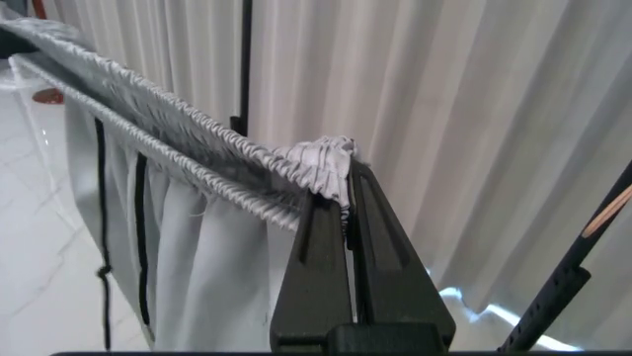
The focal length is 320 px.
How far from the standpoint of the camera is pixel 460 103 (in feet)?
3.49

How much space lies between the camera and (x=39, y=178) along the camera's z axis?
67.60 inches

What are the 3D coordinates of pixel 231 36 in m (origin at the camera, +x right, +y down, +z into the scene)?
(-0.398, -0.690, 1.529)

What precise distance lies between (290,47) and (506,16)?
31.54 inches

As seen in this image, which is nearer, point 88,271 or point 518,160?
point 518,160

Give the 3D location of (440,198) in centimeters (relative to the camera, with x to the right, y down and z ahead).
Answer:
(48.1, 7.0, 121.6)

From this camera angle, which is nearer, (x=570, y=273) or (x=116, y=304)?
(x=570, y=273)

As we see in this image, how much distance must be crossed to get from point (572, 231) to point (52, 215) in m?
2.12

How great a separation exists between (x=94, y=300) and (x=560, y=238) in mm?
1629

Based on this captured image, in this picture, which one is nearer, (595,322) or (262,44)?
(595,322)

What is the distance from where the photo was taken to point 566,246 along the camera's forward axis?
1022 millimetres

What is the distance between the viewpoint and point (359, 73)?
1224 millimetres

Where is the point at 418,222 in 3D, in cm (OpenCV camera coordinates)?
(42.0, 17.5, 129.7)

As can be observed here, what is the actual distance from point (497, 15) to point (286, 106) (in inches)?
34.77

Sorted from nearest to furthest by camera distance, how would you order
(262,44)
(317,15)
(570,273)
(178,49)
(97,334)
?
(570,273) < (97,334) < (317,15) < (262,44) < (178,49)

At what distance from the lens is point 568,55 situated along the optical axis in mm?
854

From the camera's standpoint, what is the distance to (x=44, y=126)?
220.1cm

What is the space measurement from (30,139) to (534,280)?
2.83 metres

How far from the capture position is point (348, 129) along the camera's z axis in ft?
4.36

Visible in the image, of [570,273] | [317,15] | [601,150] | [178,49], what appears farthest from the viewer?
[178,49]

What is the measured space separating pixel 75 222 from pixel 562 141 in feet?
6.38

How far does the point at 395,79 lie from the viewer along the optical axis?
1.15 meters

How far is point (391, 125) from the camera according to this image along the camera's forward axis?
48.12 inches
